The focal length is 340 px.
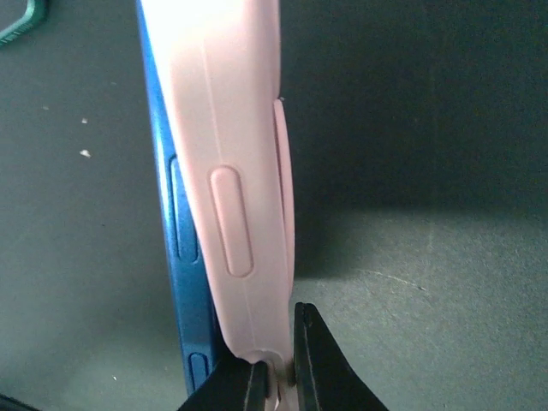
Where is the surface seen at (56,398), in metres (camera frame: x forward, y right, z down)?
(0.289, -0.186, 0.168)

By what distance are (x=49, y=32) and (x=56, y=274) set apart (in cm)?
15.6

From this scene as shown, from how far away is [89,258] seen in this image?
0.694 ft

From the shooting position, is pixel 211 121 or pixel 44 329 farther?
pixel 44 329

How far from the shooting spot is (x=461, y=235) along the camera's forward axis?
11.6 centimetres

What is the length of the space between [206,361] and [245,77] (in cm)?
5.5

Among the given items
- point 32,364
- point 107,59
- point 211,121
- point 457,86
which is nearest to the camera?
point 211,121

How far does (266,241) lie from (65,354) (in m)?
0.289

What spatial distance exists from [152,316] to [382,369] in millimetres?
132

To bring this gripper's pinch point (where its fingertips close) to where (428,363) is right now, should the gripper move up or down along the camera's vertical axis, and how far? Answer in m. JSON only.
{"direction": "down", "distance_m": 0.030}

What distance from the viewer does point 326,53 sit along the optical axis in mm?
118

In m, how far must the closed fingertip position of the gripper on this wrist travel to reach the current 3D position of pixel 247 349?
0.031

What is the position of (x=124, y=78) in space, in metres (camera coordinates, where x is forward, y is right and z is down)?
(0.159, -0.070, -0.061)

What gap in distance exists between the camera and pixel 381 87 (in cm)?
11.3

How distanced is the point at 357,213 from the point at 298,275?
4.0cm

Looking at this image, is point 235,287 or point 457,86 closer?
point 235,287

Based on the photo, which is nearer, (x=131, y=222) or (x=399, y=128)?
(x=399, y=128)

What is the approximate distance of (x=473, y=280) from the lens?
0.118m

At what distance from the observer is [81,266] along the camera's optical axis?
218 millimetres

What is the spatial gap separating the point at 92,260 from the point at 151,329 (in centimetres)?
5.8

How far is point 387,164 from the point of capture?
120 mm

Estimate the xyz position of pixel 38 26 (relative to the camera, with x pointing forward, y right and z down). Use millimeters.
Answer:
(174, -122, -94)

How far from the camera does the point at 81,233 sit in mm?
207

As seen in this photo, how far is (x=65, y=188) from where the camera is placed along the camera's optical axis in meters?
0.203

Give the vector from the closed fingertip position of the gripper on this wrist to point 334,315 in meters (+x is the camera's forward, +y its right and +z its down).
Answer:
(0.051, 0.025, 0.014)

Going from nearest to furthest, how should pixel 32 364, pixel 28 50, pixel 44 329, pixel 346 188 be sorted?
pixel 346 188 → pixel 28 50 → pixel 44 329 → pixel 32 364

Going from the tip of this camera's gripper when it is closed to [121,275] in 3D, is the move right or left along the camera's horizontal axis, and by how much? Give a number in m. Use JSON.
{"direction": "left", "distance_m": 0.093}
